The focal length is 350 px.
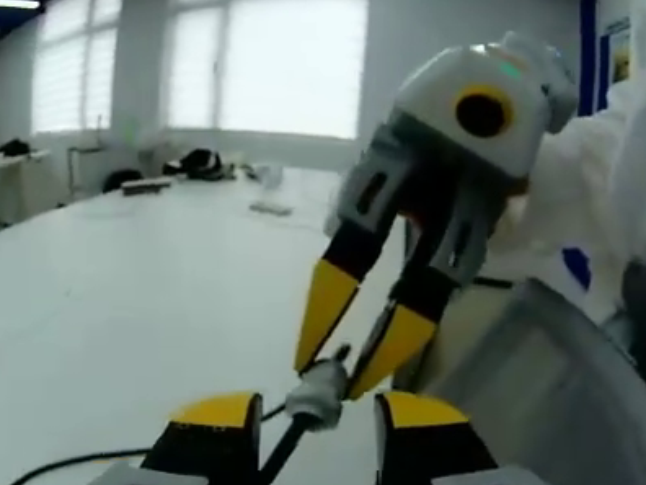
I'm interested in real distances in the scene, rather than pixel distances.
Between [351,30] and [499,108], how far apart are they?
2.473m

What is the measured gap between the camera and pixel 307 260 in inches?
32.08

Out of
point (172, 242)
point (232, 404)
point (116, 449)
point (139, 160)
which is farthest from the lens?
point (139, 160)

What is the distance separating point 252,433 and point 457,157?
6.09 inches

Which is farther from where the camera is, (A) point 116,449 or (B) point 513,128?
(A) point 116,449

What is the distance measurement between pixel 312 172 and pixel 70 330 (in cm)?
176.1

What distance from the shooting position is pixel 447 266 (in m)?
0.157

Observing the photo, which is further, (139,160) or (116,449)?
(139,160)

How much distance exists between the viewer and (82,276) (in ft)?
1.983

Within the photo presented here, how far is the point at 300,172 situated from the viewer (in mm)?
2036

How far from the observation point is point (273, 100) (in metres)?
2.421

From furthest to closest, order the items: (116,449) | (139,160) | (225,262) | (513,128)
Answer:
(139,160) > (225,262) > (116,449) > (513,128)

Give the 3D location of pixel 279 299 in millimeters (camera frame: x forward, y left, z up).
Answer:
(634, 80, -107)

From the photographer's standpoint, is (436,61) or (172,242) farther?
(172,242)

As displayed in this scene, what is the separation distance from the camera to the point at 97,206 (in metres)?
1.074

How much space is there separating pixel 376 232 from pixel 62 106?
412.6cm

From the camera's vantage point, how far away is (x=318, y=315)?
0.464 feet

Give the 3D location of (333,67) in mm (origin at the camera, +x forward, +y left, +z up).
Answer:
(2252, -81, 1252)

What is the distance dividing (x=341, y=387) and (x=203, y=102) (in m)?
2.849

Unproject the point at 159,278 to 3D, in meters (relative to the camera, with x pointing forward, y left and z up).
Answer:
(0.650, 0.337, -0.075)

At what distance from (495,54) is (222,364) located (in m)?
0.464

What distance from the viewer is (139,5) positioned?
2.285 meters

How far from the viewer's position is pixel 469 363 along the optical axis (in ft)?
0.987
